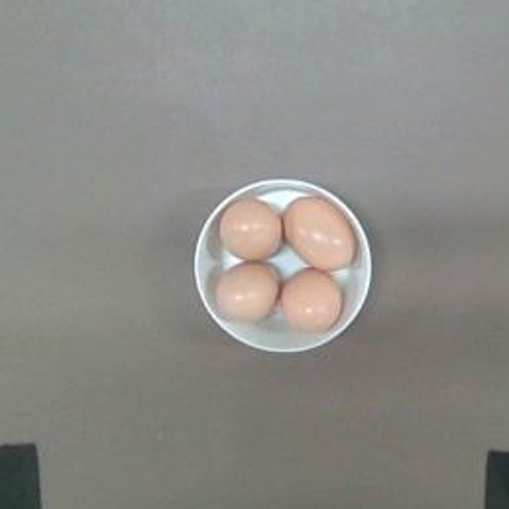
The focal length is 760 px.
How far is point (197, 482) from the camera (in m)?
0.58
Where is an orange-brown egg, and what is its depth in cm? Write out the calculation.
Position in the image: (246, 291)
Edges: (215, 291), (278, 291)
Span in pixels = 278 − 215 = 63 px
Actual span ≈ 4.3 cm
Depth = focal length × actual span / span in pixels = 760 × 4.3 / 63 = 51.9 cm
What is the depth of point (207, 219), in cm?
55.8
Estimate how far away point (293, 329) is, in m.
0.53
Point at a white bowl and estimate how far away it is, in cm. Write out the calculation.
Position in the image: (268, 335)
Edges: (195, 265), (370, 265)
Span in pixels = 370 − 195 = 175 px
Actual span ≈ 12.0 cm
Depth = focal length × actual span / span in pixels = 760 × 12.0 / 175 = 52.1 cm
